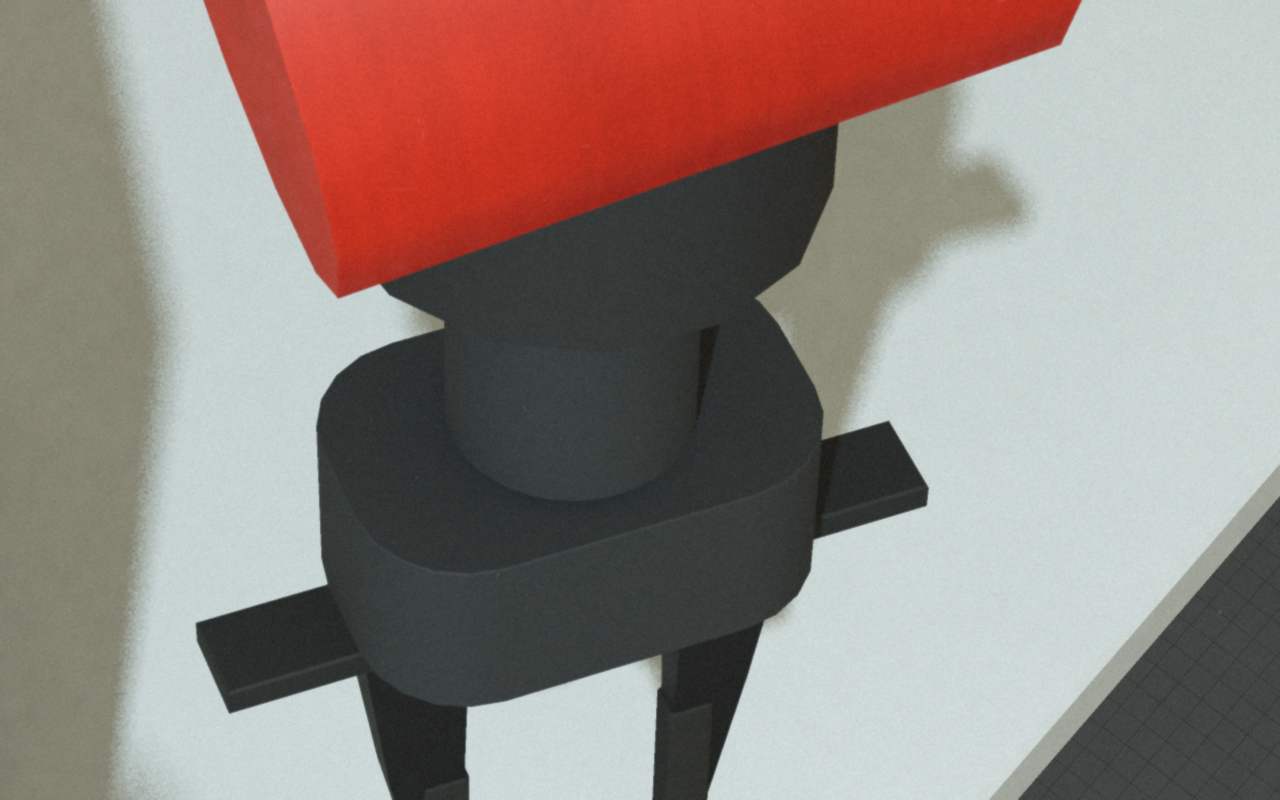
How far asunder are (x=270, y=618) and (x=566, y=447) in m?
0.07

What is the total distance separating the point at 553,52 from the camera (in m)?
0.65

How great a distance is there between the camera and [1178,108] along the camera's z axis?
1093 mm

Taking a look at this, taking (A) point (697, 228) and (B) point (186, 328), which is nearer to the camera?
(A) point (697, 228)

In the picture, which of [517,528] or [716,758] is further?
[716,758]

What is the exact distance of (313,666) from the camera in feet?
2.61

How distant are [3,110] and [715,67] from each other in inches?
18.32

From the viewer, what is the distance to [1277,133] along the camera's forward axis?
108.9cm

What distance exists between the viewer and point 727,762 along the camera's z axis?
3.367 feet

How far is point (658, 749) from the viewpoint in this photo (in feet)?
2.86

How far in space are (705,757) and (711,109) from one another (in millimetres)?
228

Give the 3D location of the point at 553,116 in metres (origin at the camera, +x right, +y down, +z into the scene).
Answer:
(-0.012, -0.040, 0.657)

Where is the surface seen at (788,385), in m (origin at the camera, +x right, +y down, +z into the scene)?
(0.025, -0.002, 0.796)

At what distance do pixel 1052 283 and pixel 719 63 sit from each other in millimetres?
421

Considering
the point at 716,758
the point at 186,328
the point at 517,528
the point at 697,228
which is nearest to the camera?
the point at 697,228

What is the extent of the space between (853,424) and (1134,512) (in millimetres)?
67

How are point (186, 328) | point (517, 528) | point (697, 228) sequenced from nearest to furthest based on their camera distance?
1. point (697, 228)
2. point (517, 528)
3. point (186, 328)

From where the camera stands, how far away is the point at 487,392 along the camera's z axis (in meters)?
0.76

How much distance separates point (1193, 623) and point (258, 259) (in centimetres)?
95.5

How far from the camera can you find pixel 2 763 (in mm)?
1029

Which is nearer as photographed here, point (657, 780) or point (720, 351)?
point (720, 351)

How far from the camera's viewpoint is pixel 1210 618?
6.469ft

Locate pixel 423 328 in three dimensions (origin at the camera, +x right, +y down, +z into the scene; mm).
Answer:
(-50, -16, 1072)
